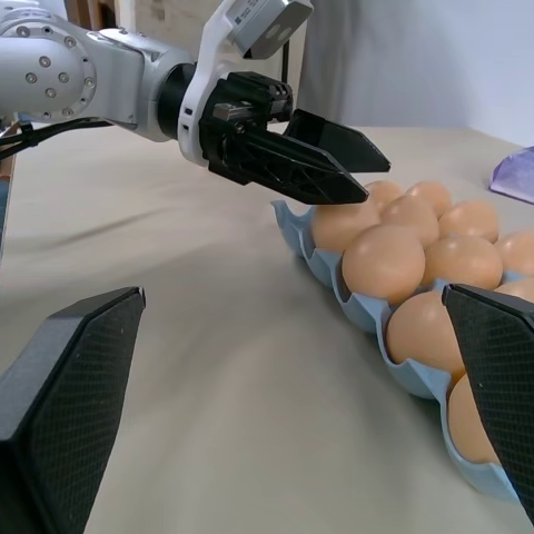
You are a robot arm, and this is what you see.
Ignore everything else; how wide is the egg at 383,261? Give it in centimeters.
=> The real width of the egg at 383,261 is roughly 4.0 cm.
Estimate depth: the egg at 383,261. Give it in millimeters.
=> The egg at 383,261 sits 217 mm from the camera.
